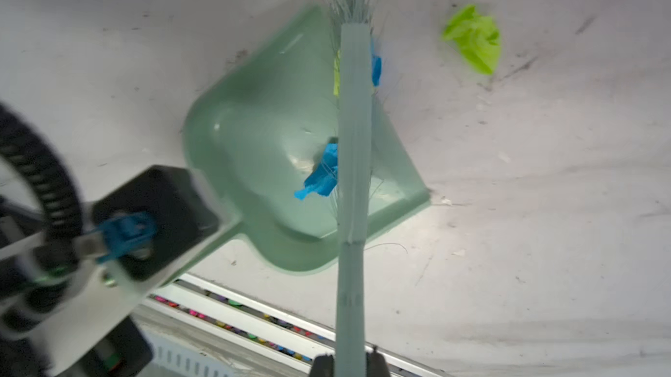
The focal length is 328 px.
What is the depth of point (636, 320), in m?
0.236
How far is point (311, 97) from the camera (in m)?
0.230
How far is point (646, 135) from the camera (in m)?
0.198
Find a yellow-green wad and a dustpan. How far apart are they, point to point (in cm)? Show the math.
Yellow-green wad: pixel (474, 39), depth ~ 19.6 cm
Dustpan: pixel (258, 155), depth ~ 25.2 cm
Offset in the image plane ~ 15.6 cm
Depth offset = 25.2 - 19.6 = 5.6 cm
Total distance = sqrt(offset in the image plane**2 + depth offset**2) = sqrt(15.6**2 + 5.6**2) = 16.6 cm
